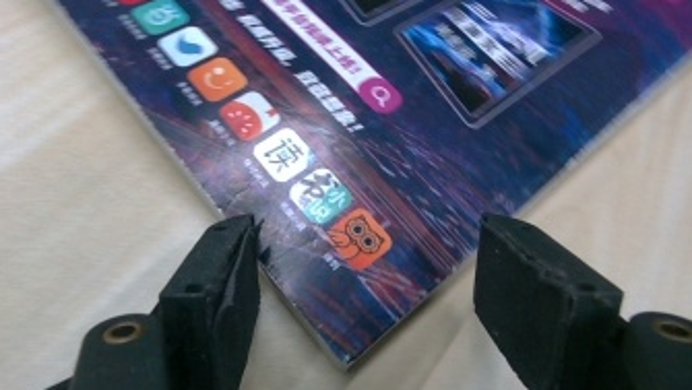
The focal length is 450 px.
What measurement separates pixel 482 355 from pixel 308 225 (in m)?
0.05

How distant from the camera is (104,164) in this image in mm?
119

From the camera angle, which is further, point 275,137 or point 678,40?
point 678,40

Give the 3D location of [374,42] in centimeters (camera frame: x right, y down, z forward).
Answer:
(0.9, -4.7, 14.2)

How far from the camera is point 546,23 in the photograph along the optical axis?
167 millimetres

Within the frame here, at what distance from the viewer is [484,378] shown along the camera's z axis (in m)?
0.11

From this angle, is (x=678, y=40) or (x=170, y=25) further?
(x=678, y=40)

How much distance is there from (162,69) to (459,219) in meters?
0.09

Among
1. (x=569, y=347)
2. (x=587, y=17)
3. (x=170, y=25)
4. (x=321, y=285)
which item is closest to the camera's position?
(x=569, y=347)

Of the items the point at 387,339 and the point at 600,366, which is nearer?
the point at 600,366

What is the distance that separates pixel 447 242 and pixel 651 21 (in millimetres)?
143

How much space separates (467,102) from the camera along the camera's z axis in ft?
0.44

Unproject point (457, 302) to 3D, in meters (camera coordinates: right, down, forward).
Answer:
(0.026, 0.025, 0.105)

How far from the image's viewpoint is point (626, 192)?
141mm

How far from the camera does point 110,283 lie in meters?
0.10

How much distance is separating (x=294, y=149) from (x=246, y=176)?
1.4 cm

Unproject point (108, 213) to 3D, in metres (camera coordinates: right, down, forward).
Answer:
(-0.061, 0.005, 0.112)

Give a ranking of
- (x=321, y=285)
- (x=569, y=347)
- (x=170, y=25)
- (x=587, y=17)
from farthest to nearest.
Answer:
(x=587, y=17) → (x=170, y=25) → (x=321, y=285) → (x=569, y=347)

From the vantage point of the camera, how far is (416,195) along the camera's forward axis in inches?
4.28

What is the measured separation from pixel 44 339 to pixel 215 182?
0.171 ft

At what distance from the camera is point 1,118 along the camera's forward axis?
12.1 centimetres

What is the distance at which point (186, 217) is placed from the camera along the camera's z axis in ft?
0.37

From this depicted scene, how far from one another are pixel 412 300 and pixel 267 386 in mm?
38
